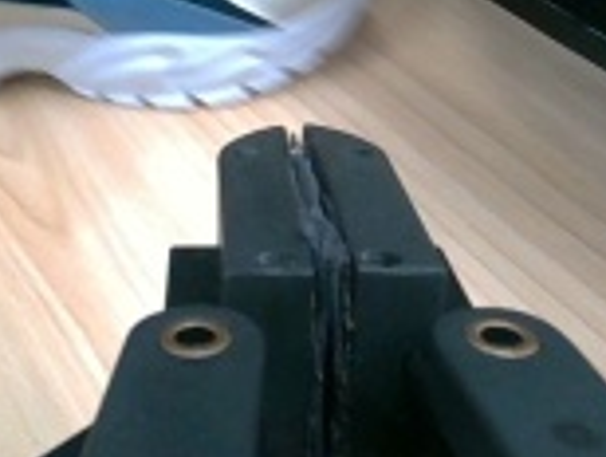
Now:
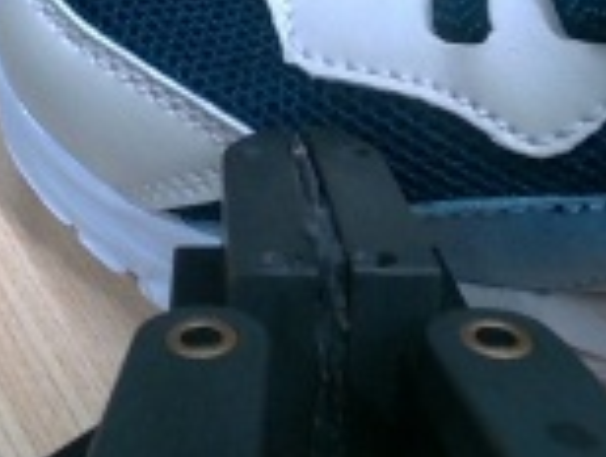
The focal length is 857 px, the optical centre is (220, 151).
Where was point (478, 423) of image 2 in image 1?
on the gripper
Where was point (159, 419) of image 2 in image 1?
on the gripper
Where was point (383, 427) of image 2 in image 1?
on the gripper
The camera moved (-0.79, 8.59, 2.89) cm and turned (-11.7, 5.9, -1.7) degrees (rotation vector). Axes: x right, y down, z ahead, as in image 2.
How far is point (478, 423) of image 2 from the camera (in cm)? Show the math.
Match in image 1: it moves with the camera, so can't triangulate
Depth by eye ≈ 6.0 cm
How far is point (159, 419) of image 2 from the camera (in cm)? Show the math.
Match in image 1: it moves with the camera, so can't triangulate
Depth by eye ≈ 6.1 cm
